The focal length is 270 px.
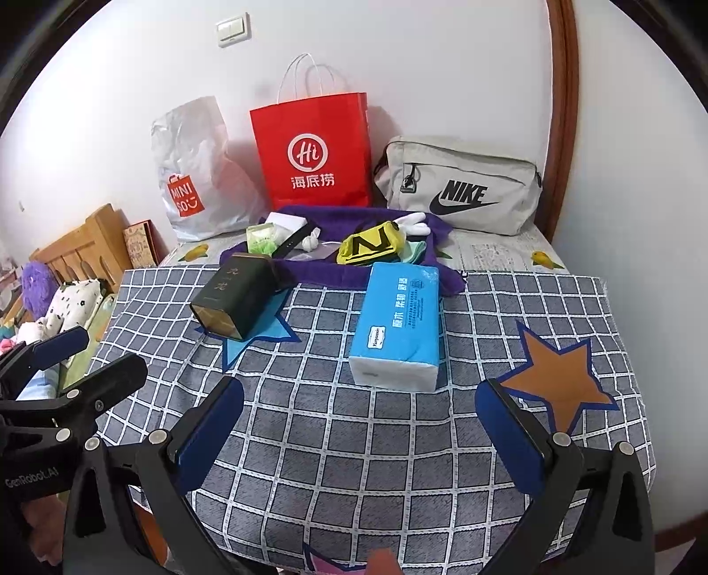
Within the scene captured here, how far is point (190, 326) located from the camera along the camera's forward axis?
366 mm

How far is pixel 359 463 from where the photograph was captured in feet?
0.749

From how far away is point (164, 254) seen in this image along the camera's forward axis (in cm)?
83.8

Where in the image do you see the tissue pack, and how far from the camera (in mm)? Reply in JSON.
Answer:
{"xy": [401, 327], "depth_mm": 273}

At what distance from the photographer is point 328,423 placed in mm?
261

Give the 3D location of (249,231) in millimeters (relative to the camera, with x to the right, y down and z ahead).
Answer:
(-201, -127, 461)

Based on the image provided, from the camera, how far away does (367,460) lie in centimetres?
23.0

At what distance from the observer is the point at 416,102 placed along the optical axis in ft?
1.646

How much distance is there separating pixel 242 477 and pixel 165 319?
12.38 inches

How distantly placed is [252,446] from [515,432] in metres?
0.262

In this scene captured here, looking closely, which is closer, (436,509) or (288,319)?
(436,509)

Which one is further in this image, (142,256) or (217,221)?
(142,256)

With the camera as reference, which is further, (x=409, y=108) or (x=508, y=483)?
(x=409, y=108)

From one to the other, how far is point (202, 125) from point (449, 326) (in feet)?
1.895

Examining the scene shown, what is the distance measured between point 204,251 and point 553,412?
0.688 metres

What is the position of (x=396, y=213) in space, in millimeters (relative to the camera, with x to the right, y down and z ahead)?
(75, -175, 524)

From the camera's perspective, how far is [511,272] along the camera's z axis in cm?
39.3

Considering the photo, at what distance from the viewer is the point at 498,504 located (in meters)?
0.172
